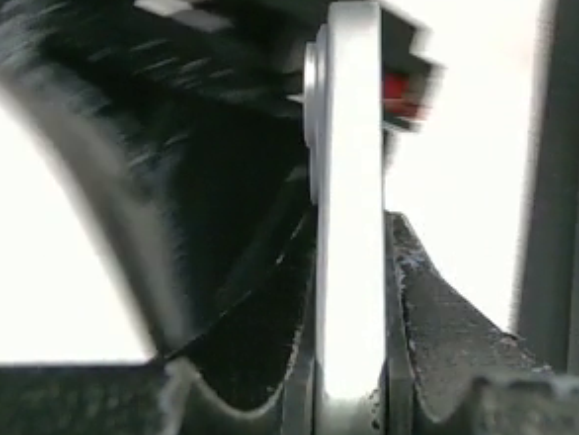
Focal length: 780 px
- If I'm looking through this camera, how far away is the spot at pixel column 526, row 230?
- Close to 44.7 cm.
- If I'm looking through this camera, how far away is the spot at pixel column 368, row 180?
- Close to 10.1 cm.
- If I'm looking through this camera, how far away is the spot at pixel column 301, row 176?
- Close to 16.8 cm.
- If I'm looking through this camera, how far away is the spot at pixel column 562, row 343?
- Close to 41.6 cm.
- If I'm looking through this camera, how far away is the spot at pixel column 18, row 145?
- Close to 48.9 cm.
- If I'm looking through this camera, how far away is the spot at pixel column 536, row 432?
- Close to 3.2 cm.
